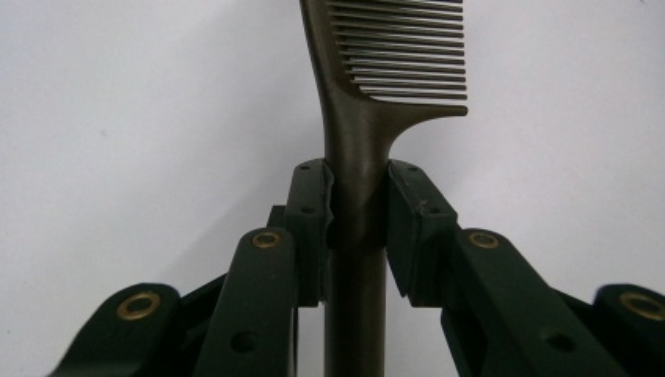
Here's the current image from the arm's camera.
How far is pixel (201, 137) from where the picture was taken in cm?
16.3 cm
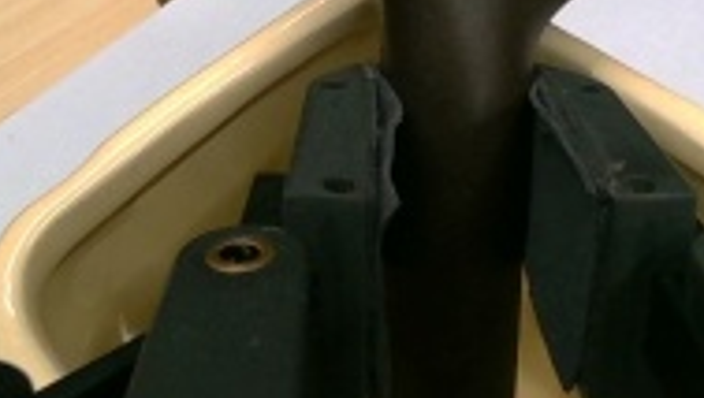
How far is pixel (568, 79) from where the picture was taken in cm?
10.2 cm
